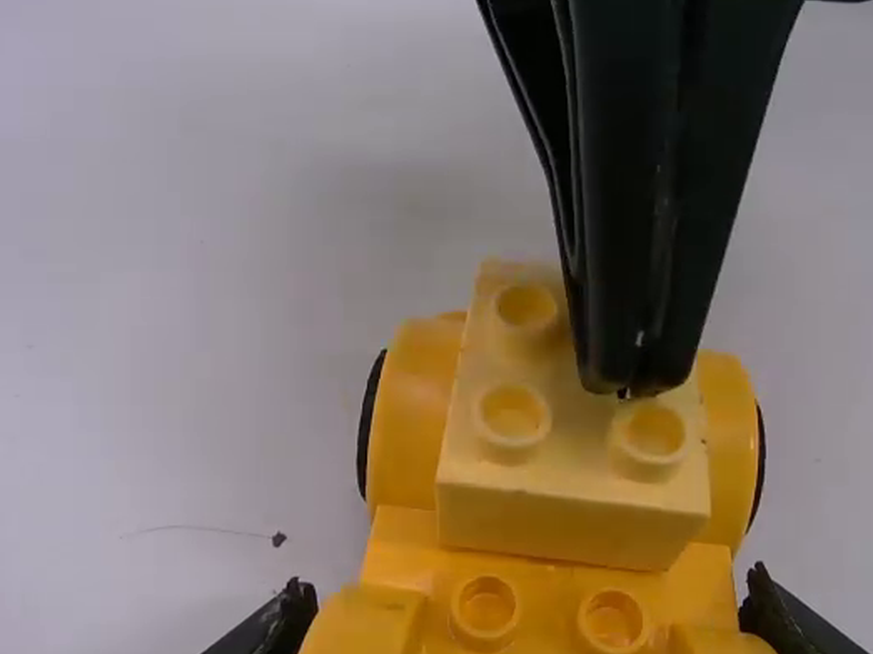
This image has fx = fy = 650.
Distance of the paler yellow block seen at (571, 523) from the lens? 3.2 in
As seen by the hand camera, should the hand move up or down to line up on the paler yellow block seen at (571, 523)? up
